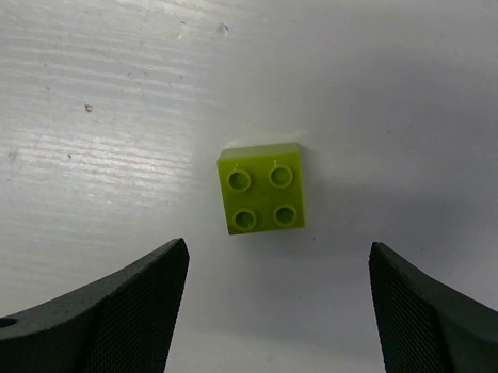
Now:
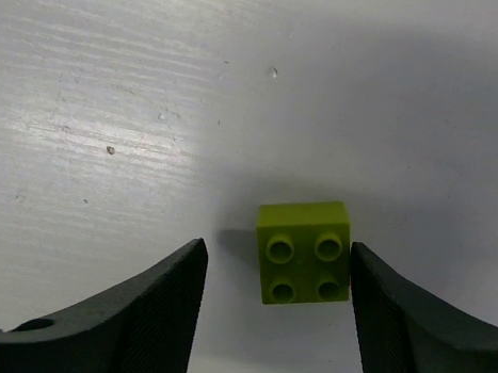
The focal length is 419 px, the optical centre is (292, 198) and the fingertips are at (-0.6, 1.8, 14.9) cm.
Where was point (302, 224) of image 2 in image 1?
[256, 156]
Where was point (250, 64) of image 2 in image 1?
[201, 22]
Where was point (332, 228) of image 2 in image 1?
[283, 158]
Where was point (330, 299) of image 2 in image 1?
[287, 224]
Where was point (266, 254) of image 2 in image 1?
[227, 184]
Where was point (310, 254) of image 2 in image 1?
[265, 181]
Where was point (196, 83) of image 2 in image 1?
[157, 43]
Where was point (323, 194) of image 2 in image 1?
[279, 136]
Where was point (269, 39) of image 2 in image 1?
[217, 0]
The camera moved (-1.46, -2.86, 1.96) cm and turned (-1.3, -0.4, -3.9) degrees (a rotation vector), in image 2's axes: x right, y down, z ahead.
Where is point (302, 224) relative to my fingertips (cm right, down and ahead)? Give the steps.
In image 1: (256, 156)
Lens distortion: small
With the camera's turn undone = (256, 156) rotated by (1.3, 0.4, 3.9) degrees = (262, 144)
Shift in y = 144 - 224 = -80 px
Pixels from centre = 144 - 198 = -54 px
Depth = (focal length * move down - pixels from centre * move ahead) / shift = (419 * (-2.86) - (-54) * 1.96) / (-80) = (-1198.34 - (-105.84)) / (-80) = -1092.5 / (-80) = 13.7 cm
Right of the camera = (x - centre x) * depth / focal length = (302 - 292) * 13.7 / 419 = 0.3 cm
Down from the camera = (y - centre y) * depth / focal length = (224 - 198) * 13.7 / 419 = 0.9 cm
Offset = (right, down, depth) - fingertips = (0.3, 0.9, 13.7) - (-0.6, 1.8, 14.9) = (0.9, -0.9, -1.2) cm
Between the fingers? maybe
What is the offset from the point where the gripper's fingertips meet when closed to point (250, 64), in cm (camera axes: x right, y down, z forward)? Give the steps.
In image 1: (201, 22)
Lens distortion: small
With the camera's turn undone = (201, 22) rotated by (1.3, 0.4, 3.9) degrees = (216, 5)
Shift in y = 5 - 64 = -59 px
Pixels from centre = 5 - 198 = -193 px
Depth = (focal length * move down - pixels from centre * move ahead) / shift = (419 * (-2.86) - (-193) * 1.96) / (-59) = (-1198.34 - (-378.28)) / (-59) = -820.06 / (-59) = 13.9 cm
Right of the camera = (x - centre x) * depth / focal length = (250 - 292) * 13.9 / 419 = -1.4 cm
Down from the camera = (y - centre y) * depth / focal length = (64 - 198) * 13.9 / 419 = -4.4 cm
Offset = (right, down, depth) - fingertips = (-1.4, -4.4, 13.9) - (-0.6, 1.8, 14.9) = (-0.8, -6.2, -1.0) cm
Between the fingers? no
